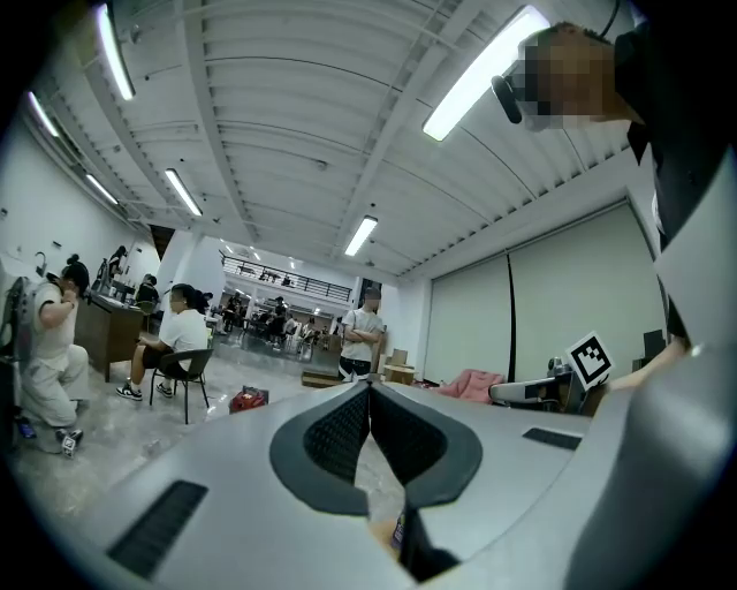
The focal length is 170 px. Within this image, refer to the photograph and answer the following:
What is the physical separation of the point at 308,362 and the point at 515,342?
13.141 ft

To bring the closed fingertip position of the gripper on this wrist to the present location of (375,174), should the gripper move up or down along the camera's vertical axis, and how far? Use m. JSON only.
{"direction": "up", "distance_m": 1.495}

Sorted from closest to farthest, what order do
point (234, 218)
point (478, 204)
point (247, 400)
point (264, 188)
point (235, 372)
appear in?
1. point (247, 400)
2. point (478, 204)
3. point (264, 188)
4. point (235, 372)
5. point (234, 218)

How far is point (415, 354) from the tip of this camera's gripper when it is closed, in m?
3.549

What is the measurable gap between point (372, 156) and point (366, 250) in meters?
2.211

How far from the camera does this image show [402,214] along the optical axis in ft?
7.862

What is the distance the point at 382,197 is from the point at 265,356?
3.732 meters

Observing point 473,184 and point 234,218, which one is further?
point 234,218

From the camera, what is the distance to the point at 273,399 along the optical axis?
2021 mm

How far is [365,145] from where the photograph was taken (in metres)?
1.453

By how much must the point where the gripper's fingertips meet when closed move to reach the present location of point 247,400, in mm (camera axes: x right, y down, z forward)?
(-922, 735, 954)

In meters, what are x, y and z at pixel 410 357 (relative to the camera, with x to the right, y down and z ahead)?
(0.910, 1.262, 3.471)

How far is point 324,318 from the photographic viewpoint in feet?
19.759

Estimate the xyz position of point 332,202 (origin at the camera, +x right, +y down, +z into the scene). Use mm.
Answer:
(-510, -1404, 2359)

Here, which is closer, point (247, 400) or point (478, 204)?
point (247, 400)

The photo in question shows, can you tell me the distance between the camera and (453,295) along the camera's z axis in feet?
9.930

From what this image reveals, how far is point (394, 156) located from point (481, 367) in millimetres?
2887

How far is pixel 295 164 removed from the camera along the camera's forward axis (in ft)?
5.675

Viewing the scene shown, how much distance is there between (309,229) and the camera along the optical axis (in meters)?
3.129

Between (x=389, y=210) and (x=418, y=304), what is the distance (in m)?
2.074

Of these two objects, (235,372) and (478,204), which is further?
(235,372)

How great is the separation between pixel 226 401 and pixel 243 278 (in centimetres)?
402.5

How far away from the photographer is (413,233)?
277.4 cm

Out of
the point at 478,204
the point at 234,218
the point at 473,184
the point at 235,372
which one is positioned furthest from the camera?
the point at 234,218

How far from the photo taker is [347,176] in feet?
6.173

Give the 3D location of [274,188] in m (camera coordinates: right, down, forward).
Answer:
(-1.353, -1.604, 2.145)

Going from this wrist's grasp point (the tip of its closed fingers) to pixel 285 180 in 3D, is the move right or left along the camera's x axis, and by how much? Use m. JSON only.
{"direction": "left", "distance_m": 1.124}
